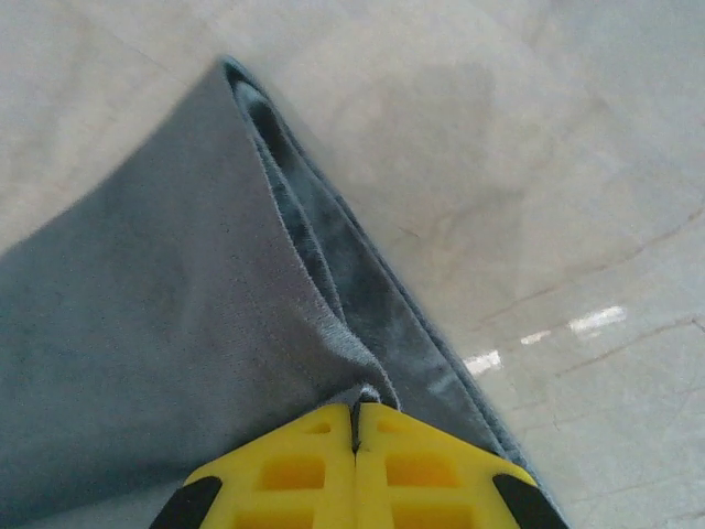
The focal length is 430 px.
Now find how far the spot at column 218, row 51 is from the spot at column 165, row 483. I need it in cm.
14.2 cm
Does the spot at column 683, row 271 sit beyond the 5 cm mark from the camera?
yes
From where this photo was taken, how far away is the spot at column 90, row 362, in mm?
149 mm
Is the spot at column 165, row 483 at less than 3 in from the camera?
no
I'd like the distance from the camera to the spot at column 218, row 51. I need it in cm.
11.5 cm
